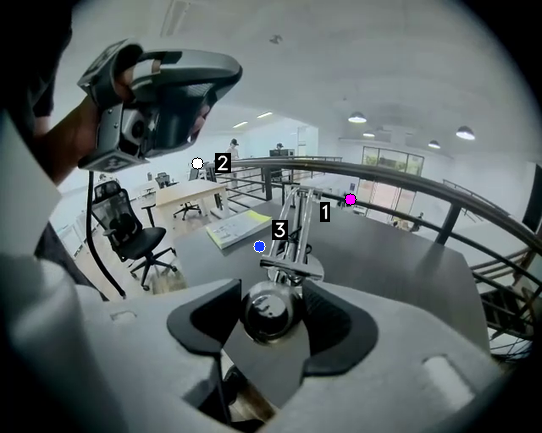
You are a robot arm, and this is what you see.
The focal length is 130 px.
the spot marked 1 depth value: 30.0 inches.
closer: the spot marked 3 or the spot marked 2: The spot marked 3.
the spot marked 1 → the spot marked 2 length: 110.0 inches.
